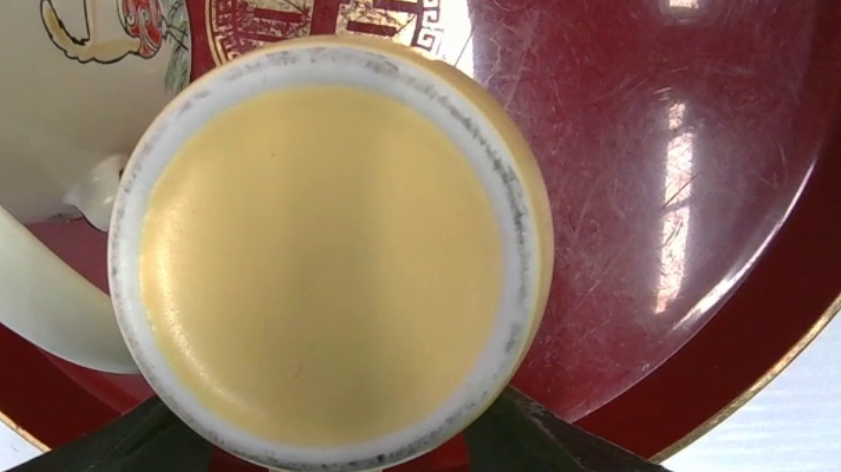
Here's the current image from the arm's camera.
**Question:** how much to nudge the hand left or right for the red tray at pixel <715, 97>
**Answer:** The horizontal offset in the image from the tool tip to the red tray at pixel <715, 97> is 10cm right.

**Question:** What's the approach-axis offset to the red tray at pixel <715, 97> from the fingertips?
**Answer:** The approach depth from the fingertips to the red tray at pixel <715, 97> is about 7cm.

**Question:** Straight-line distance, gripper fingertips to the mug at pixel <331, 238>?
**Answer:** Measured from the fingertips, the mug at pixel <331, 238> is 7cm away.

